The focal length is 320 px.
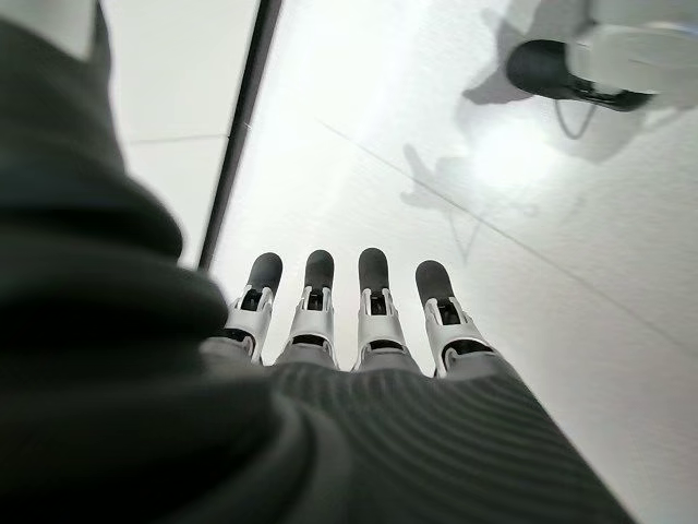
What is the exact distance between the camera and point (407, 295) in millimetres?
724

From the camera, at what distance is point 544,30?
469 mm

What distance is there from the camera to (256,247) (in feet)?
2.897
